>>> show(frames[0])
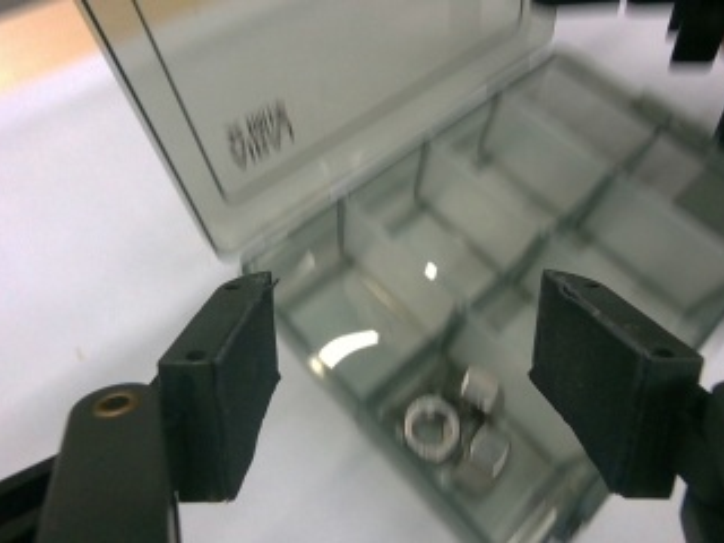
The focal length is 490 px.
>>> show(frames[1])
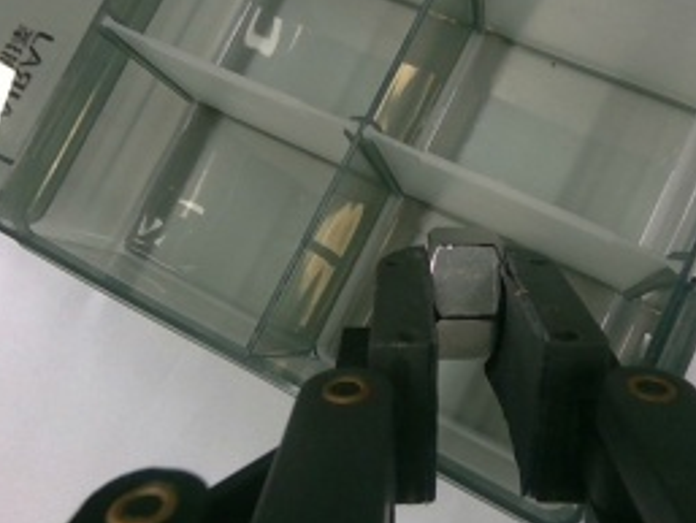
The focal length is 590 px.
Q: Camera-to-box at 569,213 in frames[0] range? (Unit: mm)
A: I'd estimate 194 mm.
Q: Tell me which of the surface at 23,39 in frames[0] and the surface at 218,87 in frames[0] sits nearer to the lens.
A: Pretty sure it's the surface at 218,87 in frames[0].
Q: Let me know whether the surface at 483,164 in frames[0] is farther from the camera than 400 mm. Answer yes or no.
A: no
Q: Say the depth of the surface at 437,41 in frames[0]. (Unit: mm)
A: Depth: 201 mm.
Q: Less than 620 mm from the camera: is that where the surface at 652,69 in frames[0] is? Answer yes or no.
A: yes
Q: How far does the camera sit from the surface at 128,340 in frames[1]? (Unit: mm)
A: Estimated at 166 mm.
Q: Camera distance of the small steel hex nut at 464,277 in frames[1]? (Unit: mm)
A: The camera is 95 mm from the small steel hex nut at 464,277 in frames[1].
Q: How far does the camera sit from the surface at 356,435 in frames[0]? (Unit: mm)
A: Looks like 187 mm.
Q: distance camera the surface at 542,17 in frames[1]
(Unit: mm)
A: Estimated at 130 mm.
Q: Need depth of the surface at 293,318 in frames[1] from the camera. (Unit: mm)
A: Its depth is about 125 mm.
